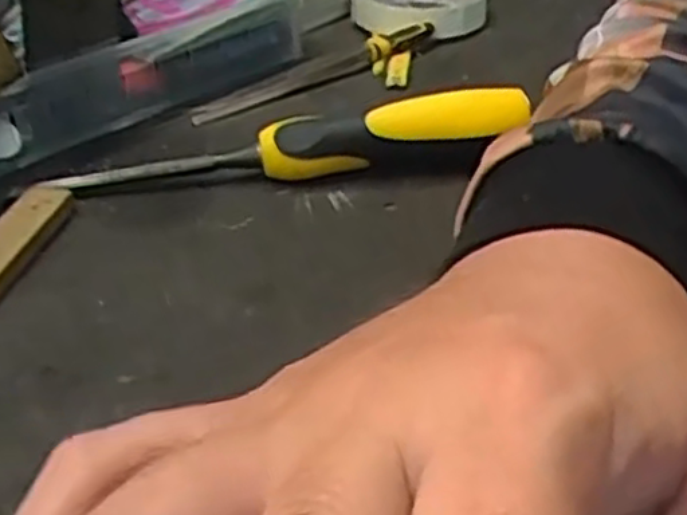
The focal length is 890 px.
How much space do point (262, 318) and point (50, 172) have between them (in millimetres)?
149

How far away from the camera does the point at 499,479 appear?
0.387 feet

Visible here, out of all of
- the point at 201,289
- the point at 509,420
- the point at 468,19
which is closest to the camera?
the point at 509,420

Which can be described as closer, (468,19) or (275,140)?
(275,140)

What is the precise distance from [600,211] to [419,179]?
19.3 cm

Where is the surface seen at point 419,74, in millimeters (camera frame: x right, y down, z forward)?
(45, -108, 526)

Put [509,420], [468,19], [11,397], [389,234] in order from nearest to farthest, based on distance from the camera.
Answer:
1. [509,420]
2. [11,397]
3. [389,234]
4. [468,19]

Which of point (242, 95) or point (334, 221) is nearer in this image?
point (334, 221)

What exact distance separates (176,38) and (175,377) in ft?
0.73

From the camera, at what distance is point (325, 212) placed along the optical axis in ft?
1.30

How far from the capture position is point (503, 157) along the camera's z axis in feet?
0.81

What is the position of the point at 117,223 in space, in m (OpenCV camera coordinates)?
(-0.100, -0.015, 0.397)

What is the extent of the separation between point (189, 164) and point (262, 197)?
3.7 cm

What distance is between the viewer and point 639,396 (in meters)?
0.14

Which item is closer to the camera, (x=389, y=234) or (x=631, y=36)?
(x=631, y=36)

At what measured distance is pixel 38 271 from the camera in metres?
0.37

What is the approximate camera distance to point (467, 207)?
0.848 feet

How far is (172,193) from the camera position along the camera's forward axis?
0.41 meters

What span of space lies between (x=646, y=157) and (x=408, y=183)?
0.627 ft

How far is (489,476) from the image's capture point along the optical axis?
118 mm

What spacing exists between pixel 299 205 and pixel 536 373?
0.904 ft

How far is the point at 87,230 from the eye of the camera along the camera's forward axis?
39.3 cm

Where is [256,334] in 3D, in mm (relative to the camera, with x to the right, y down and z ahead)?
(-32, 29, 335)
